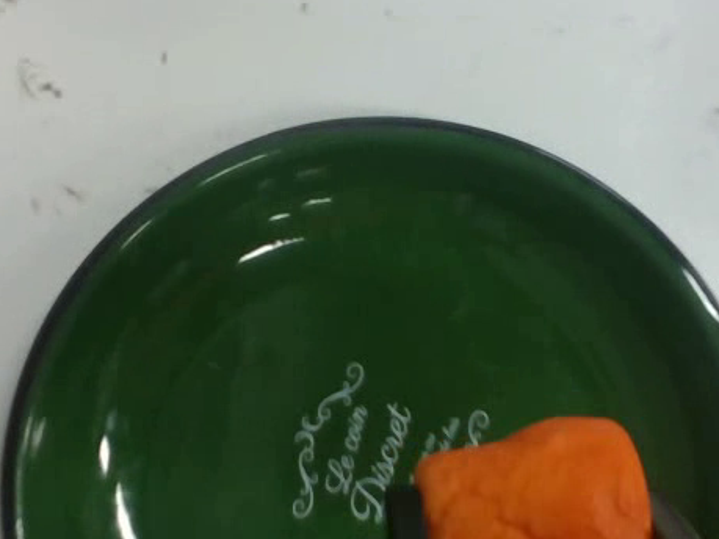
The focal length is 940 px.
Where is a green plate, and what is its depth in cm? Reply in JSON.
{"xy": [356, 296], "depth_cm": 31.6}
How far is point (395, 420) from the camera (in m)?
0.309
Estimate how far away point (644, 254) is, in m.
0.293
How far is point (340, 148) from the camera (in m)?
0.304
